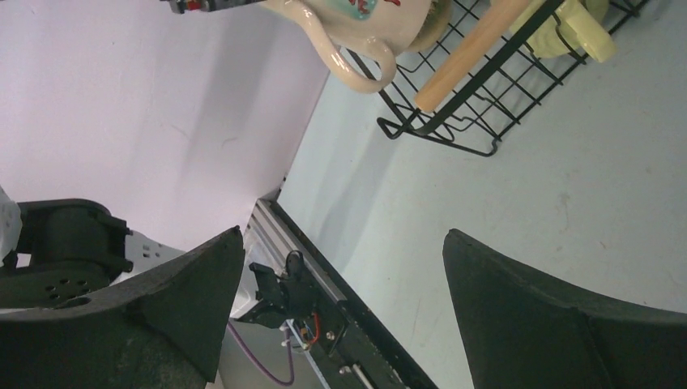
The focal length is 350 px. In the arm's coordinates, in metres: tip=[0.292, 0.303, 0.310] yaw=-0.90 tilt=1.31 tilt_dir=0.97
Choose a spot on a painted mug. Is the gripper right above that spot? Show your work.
Painted mug: pixel (354, 18)
Spot straight below the gripper: (570, 268)
Gap right in the picture ≈ -0.041 m
Gap up in the picture ≈ 0.173 m
Picture right, in the arm's axes = (cos(yaw), sin(yaw)) = (cos(-0.90), sin(-0.90)) = (0.622, -0.783)
Picture up, in the arm's axes = (-sin(yaw), cos(yaw)) = (0.783, 0.622)
Move = gap right × picture right + gap up × picture up = -0.041 × (0.622, -0.783) + 0.173 × (0.783, 0.622) = (0.110, 0.140) m
Goal = tip + move = (0.292, 0.303) + (0.110, 0.140) = (0.402, 0.443) m
Length of the move = √(0.110² + 0.140²) = 0.178 m
Lined up (within 0.02 m)? 0.178 ≥ 0.02, so no
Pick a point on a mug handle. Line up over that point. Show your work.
Mug handle: pixel (595, 38)
Spot straight below the gripper: (570, 268)
Gap right in the picture ≈ 0.073 m
Gap up in the picture ≈ 0.180 m
Picture right, in the arm's axes = (cos(yaw), sin(yaw)) = (cos(-0.90), sin(-0.90)) = (0.622, -0.783)
Picture up, in the arm's axes = (-sin(yaw), cos(yaw)) = (0.783, 0.622)
Move = gap right × picture right + gap up × picture up = 0.073 × (0.622, -0.783) + 0.180 × (0.783, 0.622) = (0.186, 0.055) m
Goal = tip + move = (0.292, 0.303) + (0.186, 0.055) = (0.478, 0.358) m
Length of the move = √(0.186² + 0.055²) = 0.194 m
Lined up before the move (within 0.02 m)? 0.194 ≥ 0.02, so no
